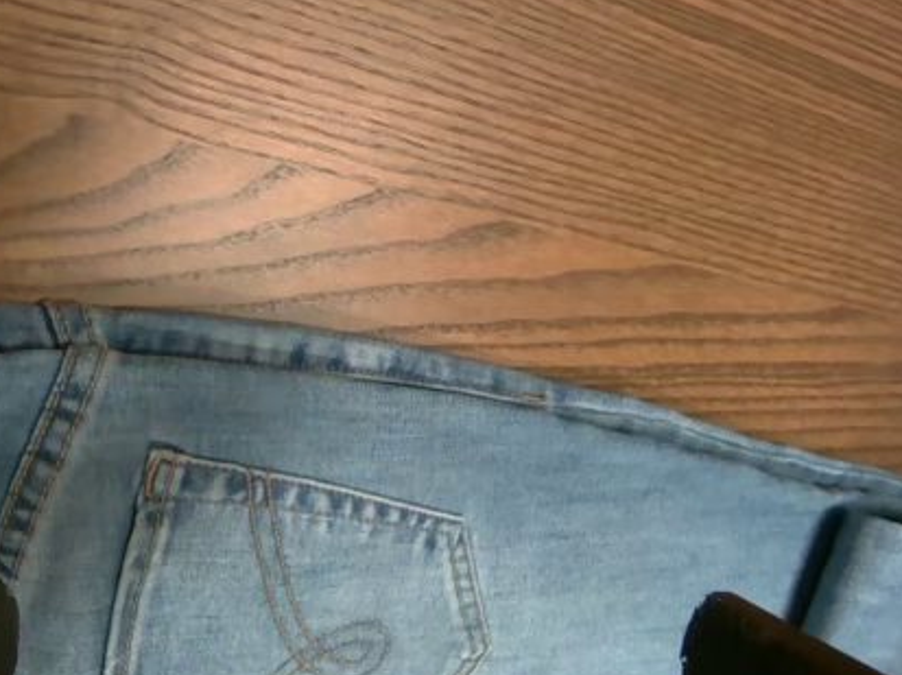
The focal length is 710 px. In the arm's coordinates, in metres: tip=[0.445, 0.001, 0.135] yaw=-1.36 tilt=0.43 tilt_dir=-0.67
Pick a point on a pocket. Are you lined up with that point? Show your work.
Pocket: at (298, 647)
Where the gripper would land: (203, 393)
Offset right in the picture ≈ 0.029 m
Offset up in the picture ≈ -0.092 m
Picture right, in the arm's axes = (cos(yaw), sin(yaw)) = (cos(-1.36), sin(-1.36)) = (0.209, -0.978)
Picture up, in the arm's axes = (-sin(yaw), cos(yaw)) = (0.978, 0.209)
Move = offset right × picture right + offset up × picture up = 0.029 × (0.209, -0.978) + (-0.092) × (0.978, 0.209) = (-0.084, -0.048) m
Target = tip + move = (0.445, 0.001) + (-0.084, -0.048) = (0.361, -0.047) m
Distance to move = √((-0.084)² + (-0.048)²) = 0.097 m
Lined up (within 0.02 m)? 0.097 ≥ 0.02, so no
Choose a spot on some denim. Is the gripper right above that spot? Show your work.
Denim: at (350, 547)
Where the gripper would land: (203, 393)
Offset right in the picture ≈ 0.049 m
Offset up in the picture ≈ -0.058 m
Picture right, in the arm's axes = (cos(yaw), sin(yaw)) = (cos(-1.36), sin(-1.36)) = (0.209, -0.978)
Picture up, in the arm's axes = (-sin(yaw), cos(yaw)) = (0.978, 0.209)
Move = offset right × picture right + offset up × picture up = 0.049 × (0.209, -0.978) + (-0.058) × (0.978, 0.209) = (-0.046, -0.060) m
Target = tip + move = (0.445, 0.001) + (-0.046, -0.060) = (0.399, -0.059) m
Distance to move = √((-0.046)² + (-0.060)²) = 0.076 m
Lined up (within 0.02 m)? 0.076 ≥ 0.02, so no
